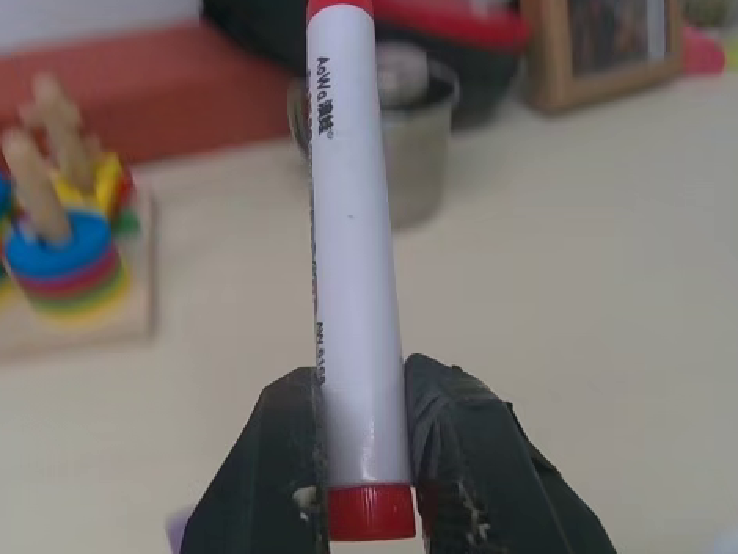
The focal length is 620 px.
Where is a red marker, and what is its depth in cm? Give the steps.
Pixel: (360, 358)
Endpoints: (314, 248), (390, 242)
Size in pixels = √((390 - 314)² + (248 - 242)²) = 76 px
True size ≈ 1.3 cm
Depth = focal length · true size / size in pixels = 620 · 1.3 / 76 = 10.6 cm
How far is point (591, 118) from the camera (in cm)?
44.9
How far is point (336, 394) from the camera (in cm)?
9.5
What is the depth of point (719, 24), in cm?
50.8
